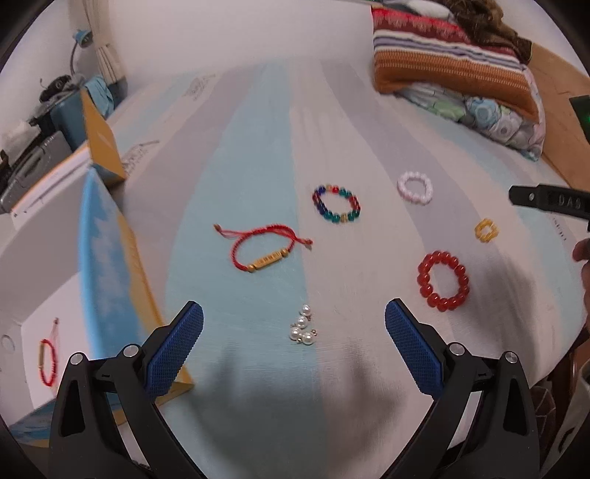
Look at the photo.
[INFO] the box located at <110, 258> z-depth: 14.3 cm
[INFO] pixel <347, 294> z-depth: 21.2 cm
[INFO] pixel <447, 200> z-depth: 29.5 cm
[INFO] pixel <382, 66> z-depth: 58.2 cm
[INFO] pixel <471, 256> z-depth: 23.3 cm
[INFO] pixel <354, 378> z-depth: 16.5 cm
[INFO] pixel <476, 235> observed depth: 25.3 cm
